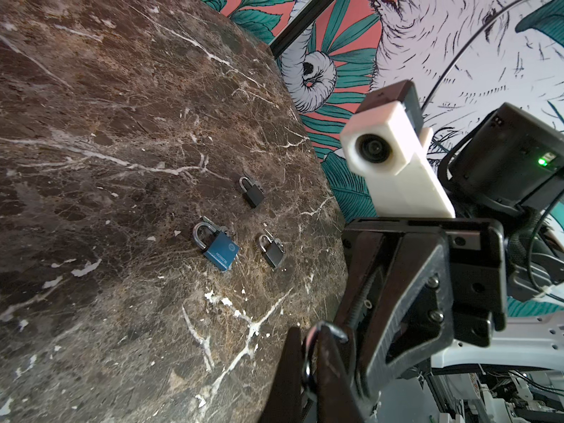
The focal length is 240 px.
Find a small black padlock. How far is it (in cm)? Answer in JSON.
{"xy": [253, 194], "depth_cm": 39.6}
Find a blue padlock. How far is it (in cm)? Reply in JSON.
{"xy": [220, 253], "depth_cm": 30.2}
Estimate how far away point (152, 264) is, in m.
0.25
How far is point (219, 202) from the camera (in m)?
0.35
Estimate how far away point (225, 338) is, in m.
0.28
